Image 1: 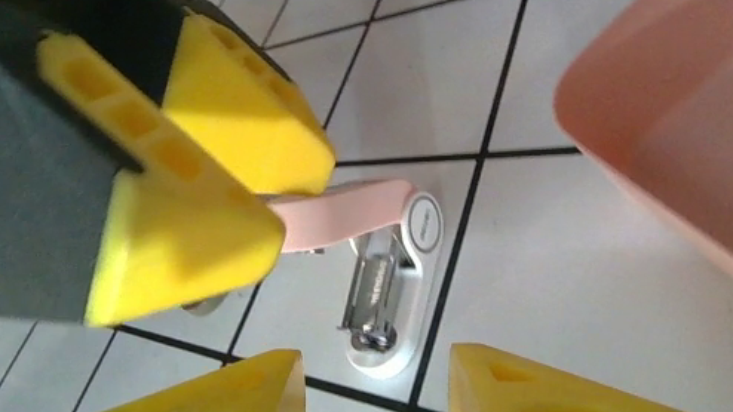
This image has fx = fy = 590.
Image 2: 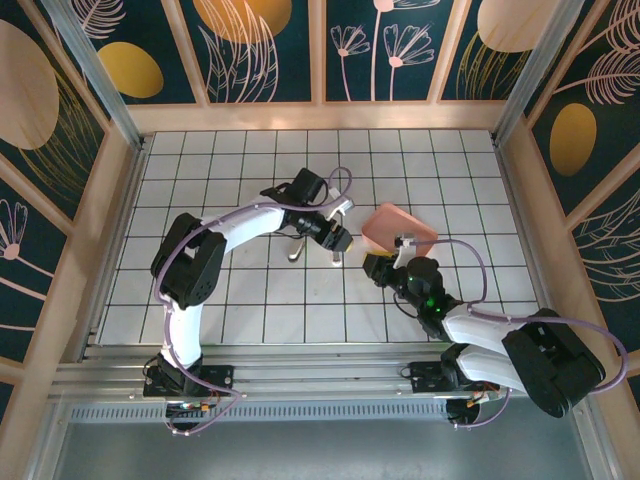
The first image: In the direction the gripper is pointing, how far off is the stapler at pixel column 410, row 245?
10.5 cm

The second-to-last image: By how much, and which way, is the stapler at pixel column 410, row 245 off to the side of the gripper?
1.5 cm right

